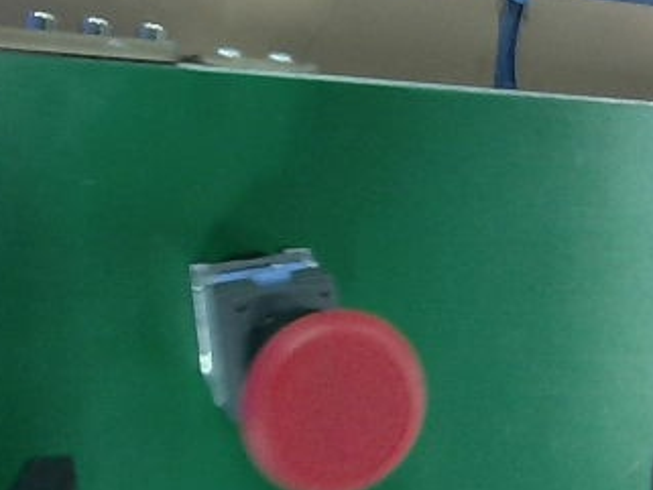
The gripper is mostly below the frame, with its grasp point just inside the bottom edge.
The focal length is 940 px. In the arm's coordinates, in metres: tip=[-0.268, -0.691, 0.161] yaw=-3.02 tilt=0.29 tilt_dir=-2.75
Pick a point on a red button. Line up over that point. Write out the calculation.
Red button: at (334, 395)
Where the gripper would land: (283, 396)
Error right in the image ≈ 0.012 m
Error up in the image ≈ 0.000 m
Image right, in the arm's axes = (cos(yaw), sin(yaw)) = (cos(-3.02), sin(-3.02)) = (-0.993, -0.121)
Image up, in the arm's axes = (-sin(yaw), cos(yaw)) = (0.121, -0.993)
Move = error right · image right + error up · image up = 0.012 · (-0.993, -0.121) + 0.000 · (0.121, -0.993) = (-0.012, -0.001) m
Goal = tip + move = (-0.268, -0.691) + (-0.012, -0.001) = (-0.280, -0.692) m
Distance to move = √((-0.012)² + (-0.001)²) = 0.012 m
Lined up already (within 0.02 m)? 0.012 < 0.02, so yes
